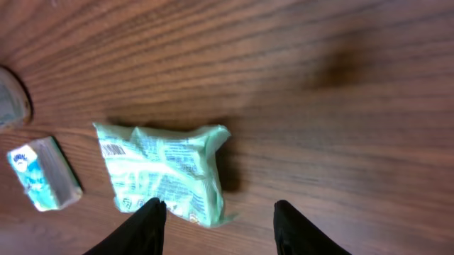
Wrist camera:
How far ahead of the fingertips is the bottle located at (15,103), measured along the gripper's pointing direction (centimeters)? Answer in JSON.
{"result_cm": 13.6}
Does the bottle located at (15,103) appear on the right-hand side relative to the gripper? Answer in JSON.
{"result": false}
